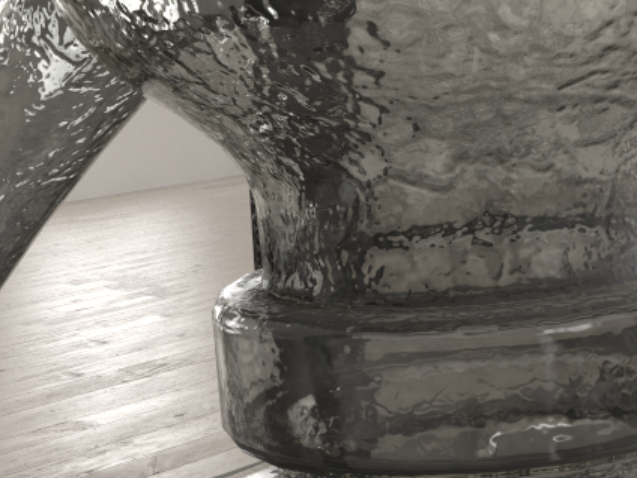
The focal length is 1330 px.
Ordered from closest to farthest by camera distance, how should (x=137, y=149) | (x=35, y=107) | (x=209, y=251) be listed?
(x=35, y=107) → (x=209, y=251) → (x=137, y=149)

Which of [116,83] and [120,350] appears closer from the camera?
[116,83]

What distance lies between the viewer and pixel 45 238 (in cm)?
959

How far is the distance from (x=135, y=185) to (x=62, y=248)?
365cm

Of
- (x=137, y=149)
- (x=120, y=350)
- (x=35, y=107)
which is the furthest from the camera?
(x=137, y=149)

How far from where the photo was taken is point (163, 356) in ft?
17.6

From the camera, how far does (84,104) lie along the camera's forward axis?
0.20 meters

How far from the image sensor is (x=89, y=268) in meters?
7.94

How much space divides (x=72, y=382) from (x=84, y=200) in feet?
23.3

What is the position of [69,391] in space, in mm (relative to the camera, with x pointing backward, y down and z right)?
(-4969, 533, -877)

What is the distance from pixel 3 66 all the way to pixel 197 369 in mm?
4947

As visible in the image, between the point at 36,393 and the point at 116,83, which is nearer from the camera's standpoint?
the point at 116,83

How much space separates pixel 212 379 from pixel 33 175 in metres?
4.74

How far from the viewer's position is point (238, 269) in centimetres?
733

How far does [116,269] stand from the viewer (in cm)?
778

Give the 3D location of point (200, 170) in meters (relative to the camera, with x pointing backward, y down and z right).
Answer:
(-12.97, -0.67, -1.12)

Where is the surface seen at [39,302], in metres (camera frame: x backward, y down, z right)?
(-6.92, 0.30, -1.38)

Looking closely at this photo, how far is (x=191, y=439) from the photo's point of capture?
417 cm

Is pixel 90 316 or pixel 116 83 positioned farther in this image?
pixel 90 316

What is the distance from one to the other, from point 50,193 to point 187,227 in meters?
9.23

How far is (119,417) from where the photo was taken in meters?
4.54

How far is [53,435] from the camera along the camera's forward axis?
173 inches
